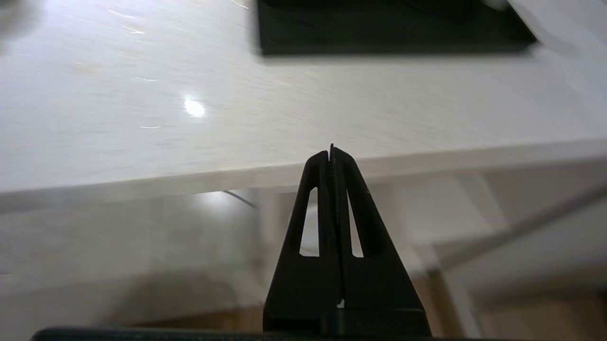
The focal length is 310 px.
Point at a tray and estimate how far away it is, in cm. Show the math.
Position in the image: (393, 32)
Endpoints: (258, 28), (528, 28)
Size in the image = 528 - 258 = 270 px
True size ~ 35.5 cm
Distance from the camera = focal length * true size / size in the image = 310 * 35.5 / 270 = 40.8 cm
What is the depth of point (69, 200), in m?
0.252
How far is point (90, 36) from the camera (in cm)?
33.0
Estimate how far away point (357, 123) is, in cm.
30.8
